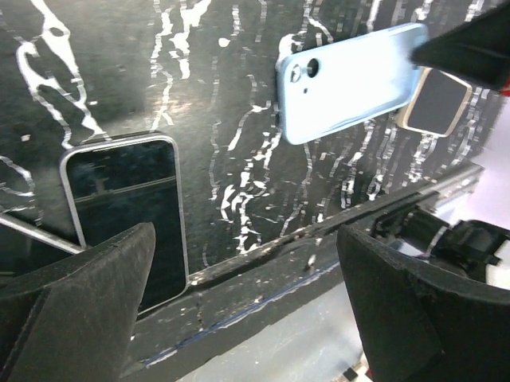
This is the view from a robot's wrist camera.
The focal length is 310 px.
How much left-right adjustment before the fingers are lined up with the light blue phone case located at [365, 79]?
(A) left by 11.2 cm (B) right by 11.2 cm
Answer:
(B) right by 11.2 cm
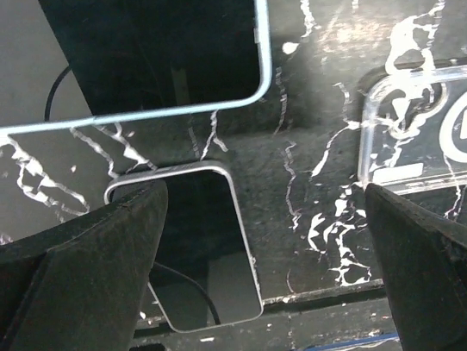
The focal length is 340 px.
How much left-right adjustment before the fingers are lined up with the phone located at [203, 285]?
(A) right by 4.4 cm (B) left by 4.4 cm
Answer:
(B) left by 4.4 cm
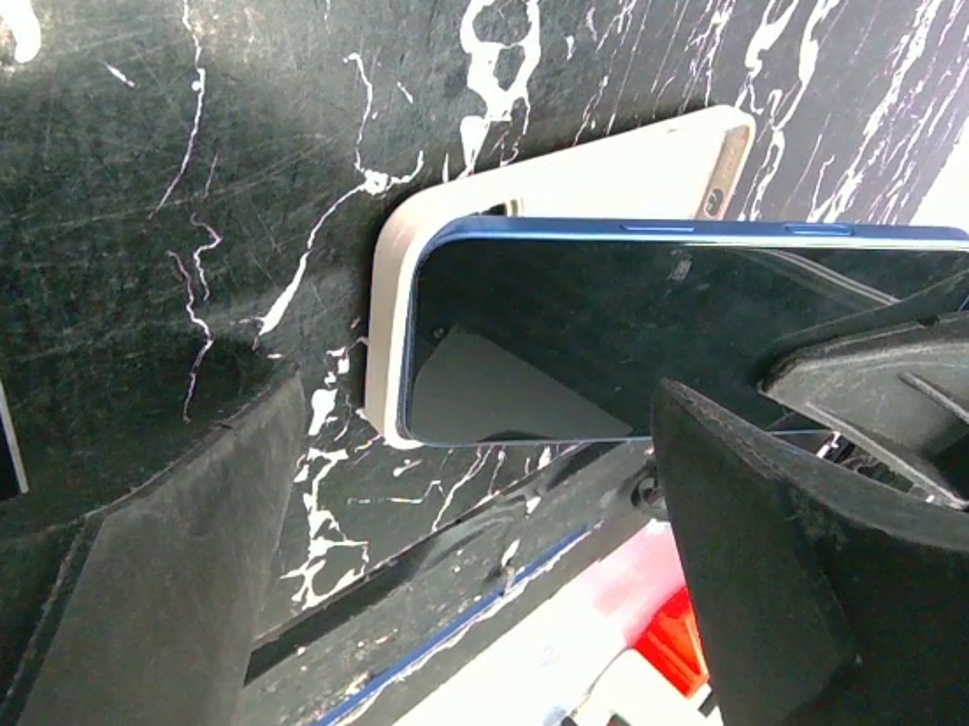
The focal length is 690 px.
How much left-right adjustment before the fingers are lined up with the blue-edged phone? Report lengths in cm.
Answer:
Right by 1.8 cm.
